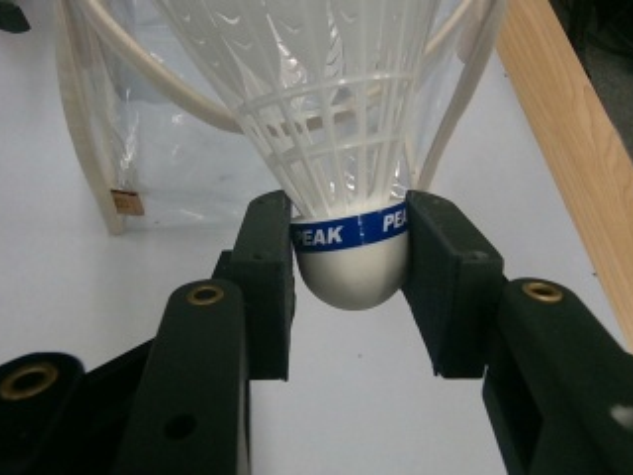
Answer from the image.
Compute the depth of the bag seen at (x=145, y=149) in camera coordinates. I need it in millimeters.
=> 352 mm
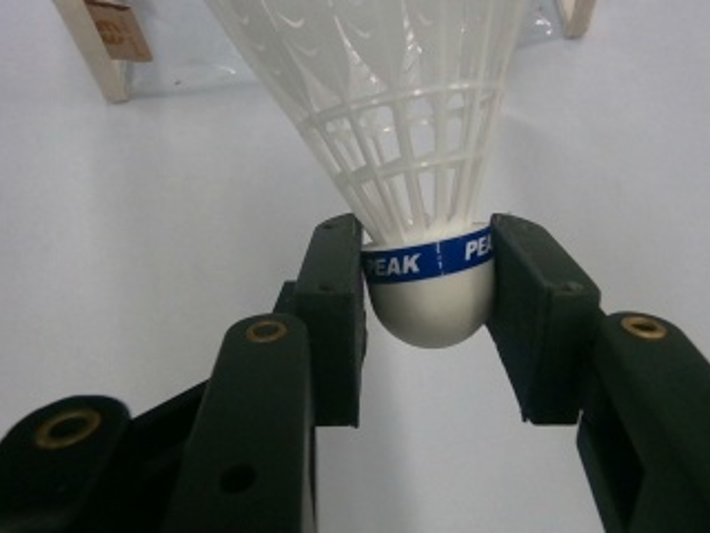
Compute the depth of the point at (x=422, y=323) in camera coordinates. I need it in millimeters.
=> 94 mm
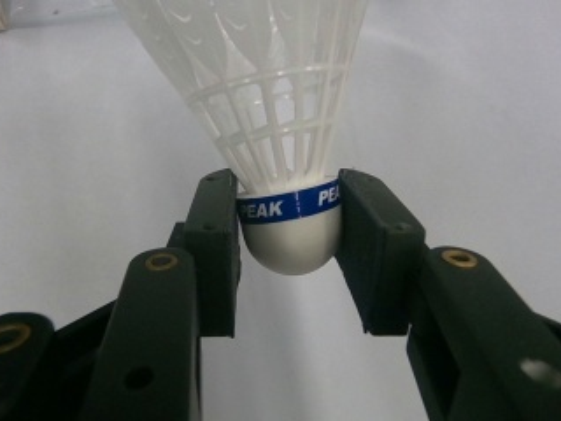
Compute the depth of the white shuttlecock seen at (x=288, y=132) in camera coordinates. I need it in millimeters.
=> 84 mm
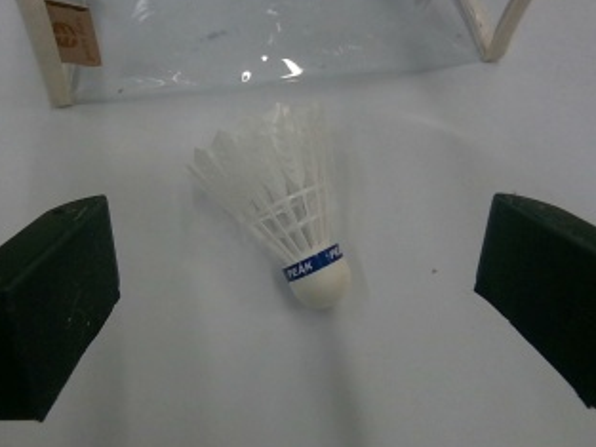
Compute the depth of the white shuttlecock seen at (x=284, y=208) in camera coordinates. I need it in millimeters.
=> 163 mm
